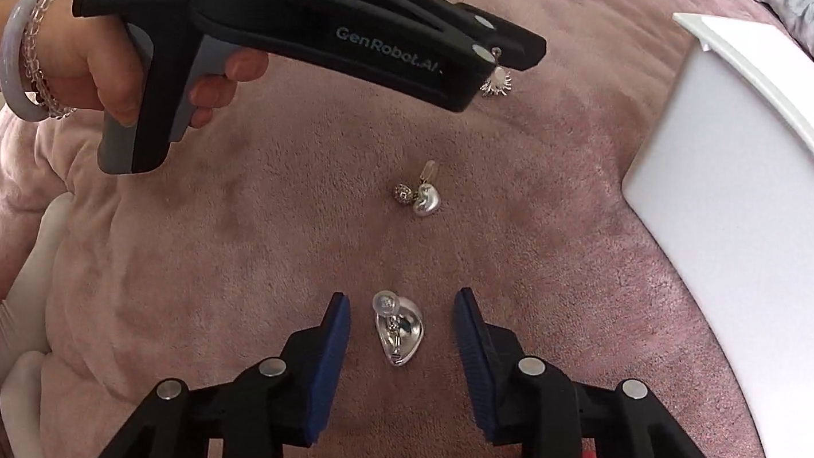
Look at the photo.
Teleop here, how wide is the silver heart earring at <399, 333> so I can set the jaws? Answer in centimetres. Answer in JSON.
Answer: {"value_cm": 1.8}
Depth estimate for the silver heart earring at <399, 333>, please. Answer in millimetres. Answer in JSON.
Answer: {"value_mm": 125}
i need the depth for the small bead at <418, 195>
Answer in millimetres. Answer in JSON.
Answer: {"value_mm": 149}
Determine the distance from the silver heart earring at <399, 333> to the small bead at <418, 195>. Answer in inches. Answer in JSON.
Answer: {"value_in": 2.3}
